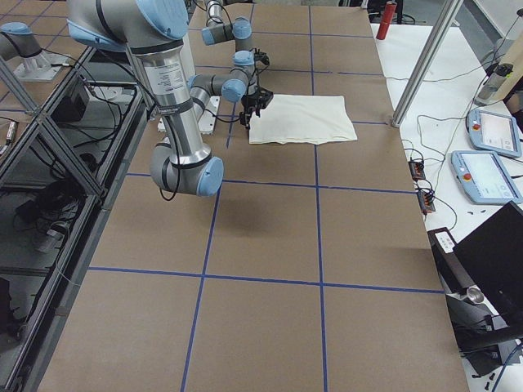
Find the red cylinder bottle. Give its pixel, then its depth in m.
(389, 12), 1.945 m
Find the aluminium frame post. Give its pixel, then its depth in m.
(449, 12), 1.018 m
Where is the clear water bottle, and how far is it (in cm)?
(491, 84), 162.2 cm
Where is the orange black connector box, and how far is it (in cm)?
(416, 167), 138.1 cm
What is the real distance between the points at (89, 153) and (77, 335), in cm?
170.2
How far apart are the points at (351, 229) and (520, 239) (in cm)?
48.0
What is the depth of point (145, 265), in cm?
103.9
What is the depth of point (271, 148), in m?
1.359
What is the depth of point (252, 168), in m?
1.290
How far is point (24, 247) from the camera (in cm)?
186.7
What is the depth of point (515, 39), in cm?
152.4
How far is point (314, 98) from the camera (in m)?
1.535
